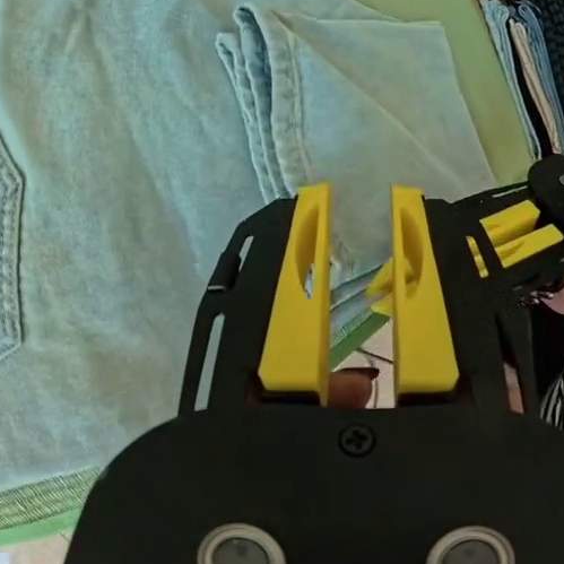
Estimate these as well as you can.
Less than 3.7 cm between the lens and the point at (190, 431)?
Nope.
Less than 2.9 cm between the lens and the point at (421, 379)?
Nope.
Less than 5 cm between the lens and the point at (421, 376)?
Nope.
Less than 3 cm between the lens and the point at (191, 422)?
Nope.
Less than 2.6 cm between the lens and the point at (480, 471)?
Nope.
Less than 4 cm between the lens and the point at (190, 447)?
Nope.
